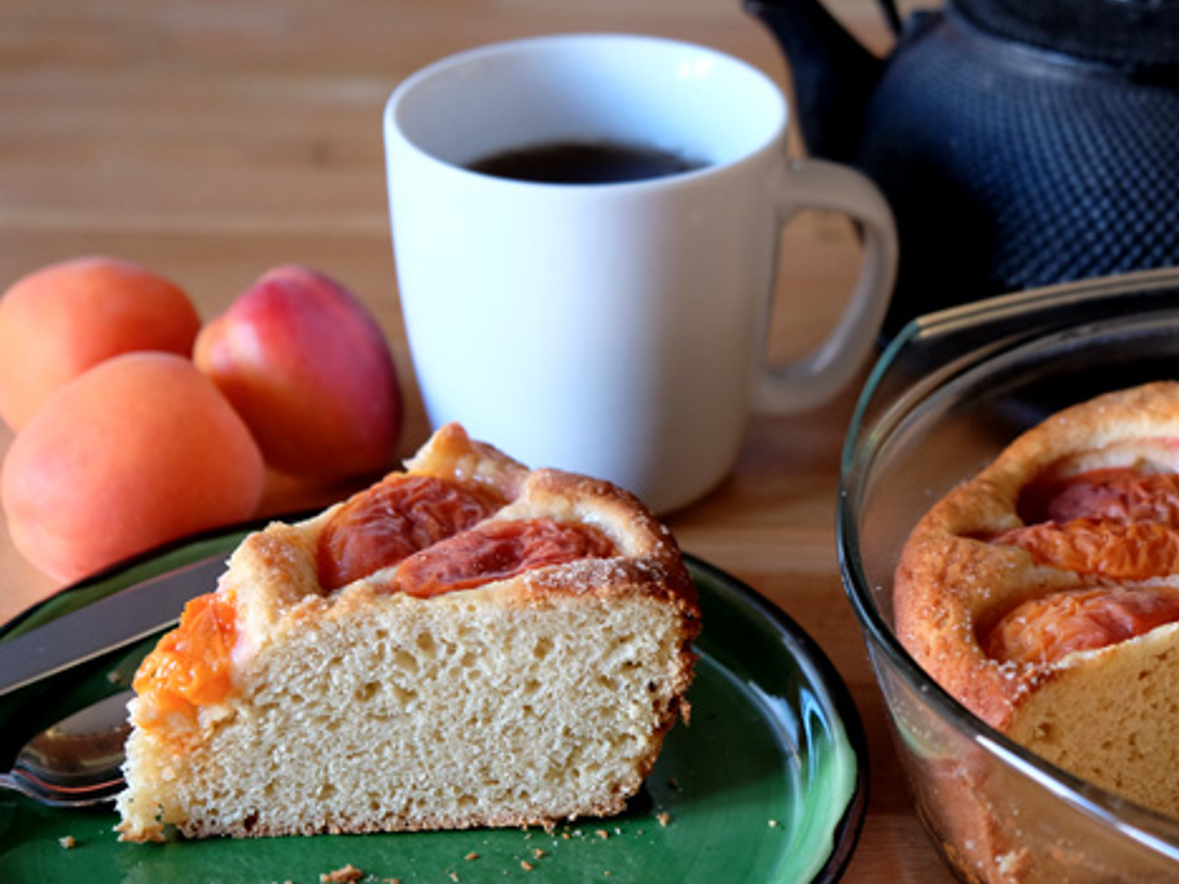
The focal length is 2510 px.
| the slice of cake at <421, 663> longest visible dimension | 10.5 centimetres |
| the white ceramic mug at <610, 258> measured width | 9.2 centimetres |
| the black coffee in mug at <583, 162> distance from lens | 53.1 centimetres |
